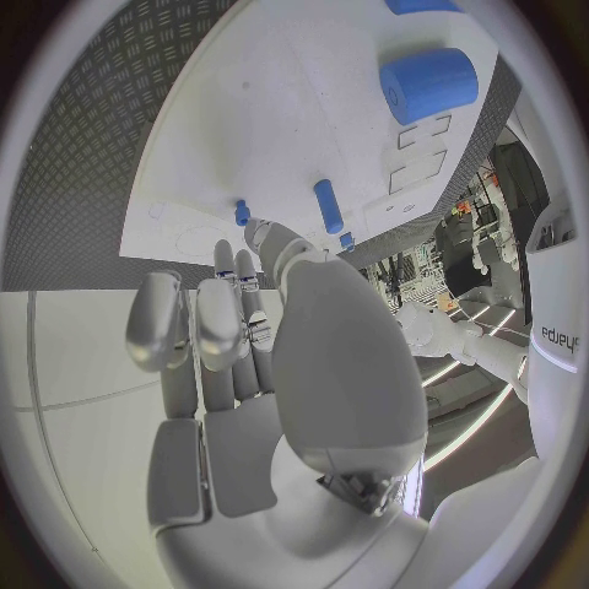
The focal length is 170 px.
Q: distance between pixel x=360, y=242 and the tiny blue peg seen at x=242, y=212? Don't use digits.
Twenty-nine centimetres.
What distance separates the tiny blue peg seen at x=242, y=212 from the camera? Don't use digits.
Thirteen centimetres.
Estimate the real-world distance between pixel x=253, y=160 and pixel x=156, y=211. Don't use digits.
Ten centimetres.
